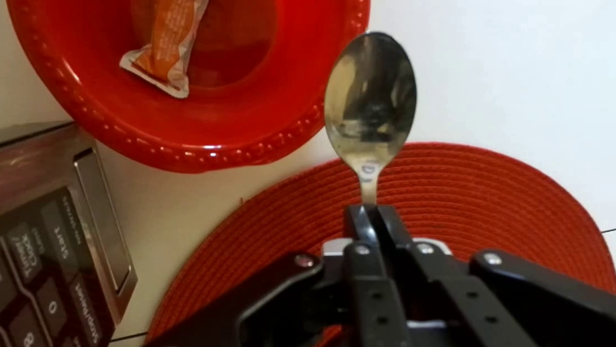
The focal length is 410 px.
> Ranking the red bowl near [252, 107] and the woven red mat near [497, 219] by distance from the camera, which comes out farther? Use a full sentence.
Between the red bowl near [252, 107] and the woven red mat near [497, 219], the one lying at greater depth is the woven red mat.
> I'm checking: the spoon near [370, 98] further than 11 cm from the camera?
yes
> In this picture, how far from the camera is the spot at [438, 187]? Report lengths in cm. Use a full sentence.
The z-distance from the camera to the spot at [438, 187] is 26.6 cm.
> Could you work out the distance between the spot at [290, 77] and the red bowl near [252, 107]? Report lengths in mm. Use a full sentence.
As the crow flies, the spot at [290, 77] to the red bowl near [252, 107] is 25 mm.
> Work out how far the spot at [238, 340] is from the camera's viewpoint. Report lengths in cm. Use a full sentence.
From where the picture was taken, the spot at [238, 340] is about 9.0 cm away.
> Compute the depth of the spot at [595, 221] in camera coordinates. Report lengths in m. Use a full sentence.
The camera is separated from the spot at [595, 221] by 0.298 m.
